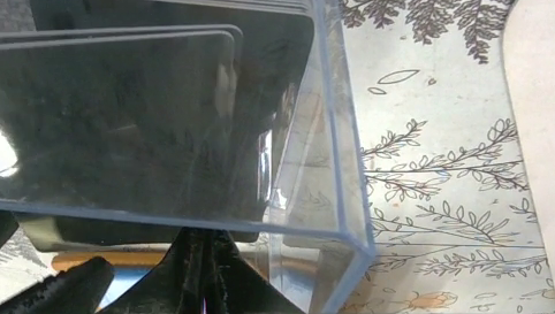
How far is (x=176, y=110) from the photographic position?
110 mm

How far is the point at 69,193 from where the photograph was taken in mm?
127

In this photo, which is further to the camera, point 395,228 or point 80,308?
point 395,228

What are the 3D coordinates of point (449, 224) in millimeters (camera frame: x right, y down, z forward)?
(57, 23, 178)

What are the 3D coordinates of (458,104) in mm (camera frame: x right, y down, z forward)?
(45, -13, 133)

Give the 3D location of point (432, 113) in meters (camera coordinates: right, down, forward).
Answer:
(0.039, -0.011, 0.135)

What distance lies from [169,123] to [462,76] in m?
0.07

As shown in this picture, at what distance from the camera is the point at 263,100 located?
0.357ft

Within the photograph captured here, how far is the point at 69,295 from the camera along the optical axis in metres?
0.10

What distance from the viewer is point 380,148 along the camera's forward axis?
147mm

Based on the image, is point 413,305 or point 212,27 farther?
point 413,305

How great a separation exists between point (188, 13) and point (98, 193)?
5.9 cm

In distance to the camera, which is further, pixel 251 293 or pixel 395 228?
pixel 395 228

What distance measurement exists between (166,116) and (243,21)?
0.03 m

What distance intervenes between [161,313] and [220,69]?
51 mm

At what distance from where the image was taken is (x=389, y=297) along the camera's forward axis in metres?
0.23

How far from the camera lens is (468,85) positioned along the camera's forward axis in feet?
0.42

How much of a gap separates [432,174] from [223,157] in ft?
0.22

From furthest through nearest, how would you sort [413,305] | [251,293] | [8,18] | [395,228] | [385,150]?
[413,305] > [395,228] > [385,150] > [8,18] > [251,293]

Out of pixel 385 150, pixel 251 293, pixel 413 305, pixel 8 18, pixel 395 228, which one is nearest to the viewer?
pixel 251 293

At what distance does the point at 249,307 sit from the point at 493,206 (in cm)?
11.4

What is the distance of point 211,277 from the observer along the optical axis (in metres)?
0.10

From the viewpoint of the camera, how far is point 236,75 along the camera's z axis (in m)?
0.10
